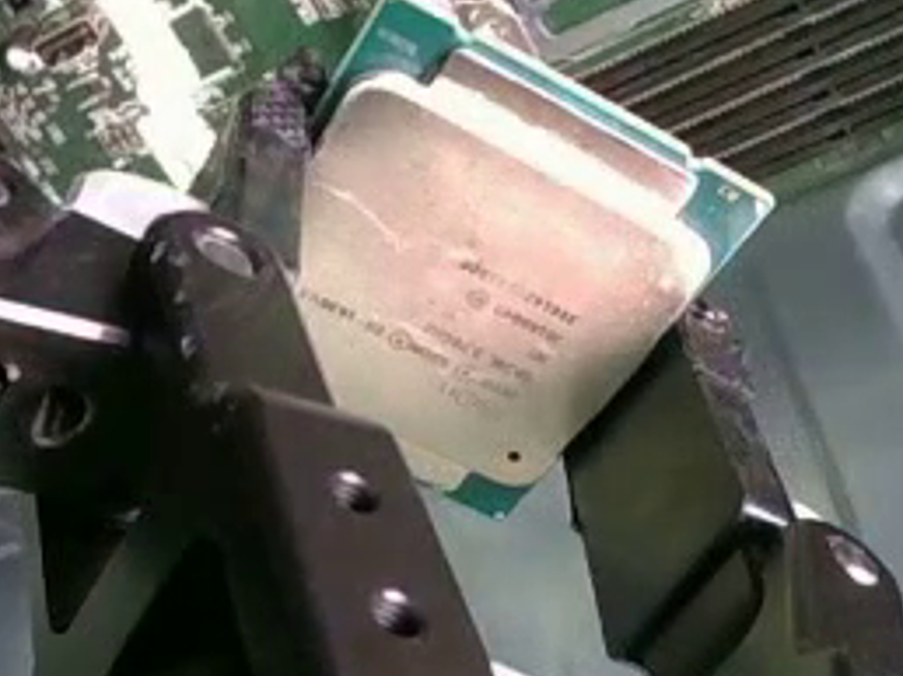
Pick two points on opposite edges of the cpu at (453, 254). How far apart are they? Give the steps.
Actual span ≈ 4.2 cm
Edge pixels: (304, 166), (639, 363)
Span in pixels = sqrt((639 - 304)^2 + (363 - 166)^2) = 389 px
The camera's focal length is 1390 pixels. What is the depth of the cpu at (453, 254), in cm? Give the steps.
Distance from the camera = focal length * actual span / span in pixels = 1390 * 4.2 / 389 = 15.0 cm
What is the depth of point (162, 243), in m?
0.113
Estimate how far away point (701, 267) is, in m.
0.144
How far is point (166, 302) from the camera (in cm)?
10.6
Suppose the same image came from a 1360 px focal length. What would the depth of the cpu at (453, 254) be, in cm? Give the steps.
Distance from the camera = focal length * actual span / span in pixels = 1360 * 4.2 / 389 = 14.7 cm
